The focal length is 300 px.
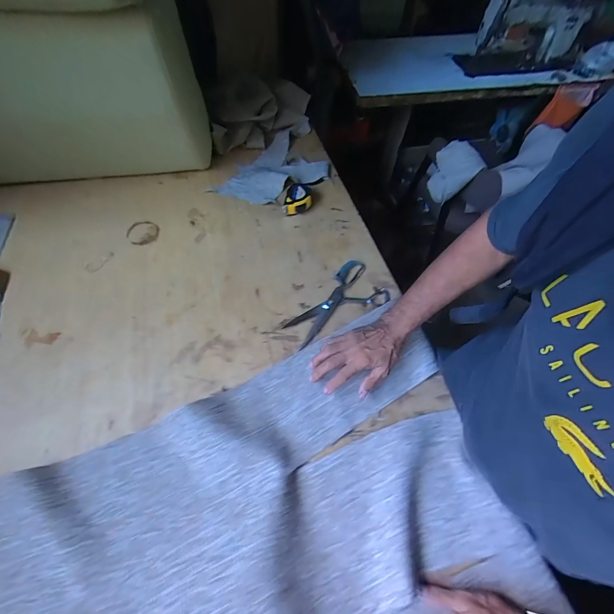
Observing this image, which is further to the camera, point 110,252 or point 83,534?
point 110,252

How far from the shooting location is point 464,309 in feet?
1.340

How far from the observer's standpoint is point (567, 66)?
1283 millimetres

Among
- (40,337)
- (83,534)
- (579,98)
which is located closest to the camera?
(83,534)

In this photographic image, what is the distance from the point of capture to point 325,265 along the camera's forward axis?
693mm

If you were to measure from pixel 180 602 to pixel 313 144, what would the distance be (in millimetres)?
1048

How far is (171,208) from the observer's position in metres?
0.774

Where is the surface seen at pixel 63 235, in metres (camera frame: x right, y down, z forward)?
(-0.550, -0.161, 0.684)

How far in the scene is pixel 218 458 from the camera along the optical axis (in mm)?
471

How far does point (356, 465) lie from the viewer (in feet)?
1.619

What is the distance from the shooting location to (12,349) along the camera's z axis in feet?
1.843

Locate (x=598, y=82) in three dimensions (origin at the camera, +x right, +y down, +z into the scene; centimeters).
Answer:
(126.1, -97.0, 131.0)

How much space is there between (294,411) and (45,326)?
1.696 ft

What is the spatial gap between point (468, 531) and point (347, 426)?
22.6 cm

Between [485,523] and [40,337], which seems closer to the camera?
[485,523]

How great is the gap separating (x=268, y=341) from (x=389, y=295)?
278mm

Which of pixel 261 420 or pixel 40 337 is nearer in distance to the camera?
pixel 261 420

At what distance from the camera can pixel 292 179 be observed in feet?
2.689

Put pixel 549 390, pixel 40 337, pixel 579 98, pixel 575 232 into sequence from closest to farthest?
pixel 575 232 < pixel 549 390 < pixel 40 337 < pixel 579 98

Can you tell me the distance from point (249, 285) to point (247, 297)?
33mm

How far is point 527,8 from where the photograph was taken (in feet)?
3.764

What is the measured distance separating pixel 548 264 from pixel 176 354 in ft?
1.868

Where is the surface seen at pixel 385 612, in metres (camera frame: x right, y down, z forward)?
(0.105, 0.408, 0.403)
